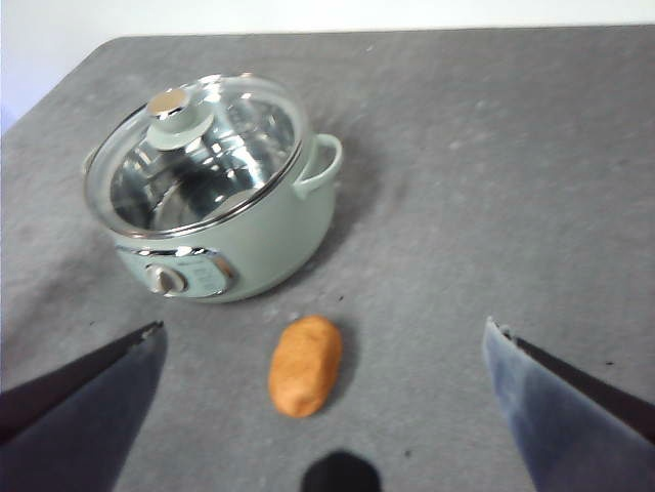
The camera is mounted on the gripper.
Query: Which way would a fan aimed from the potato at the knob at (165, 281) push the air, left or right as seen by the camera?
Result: left
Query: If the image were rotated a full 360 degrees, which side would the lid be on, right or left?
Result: left
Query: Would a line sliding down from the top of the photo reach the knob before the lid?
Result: no
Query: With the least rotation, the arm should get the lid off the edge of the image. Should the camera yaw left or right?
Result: right
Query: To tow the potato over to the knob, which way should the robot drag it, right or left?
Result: left
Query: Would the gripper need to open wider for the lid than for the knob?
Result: yes
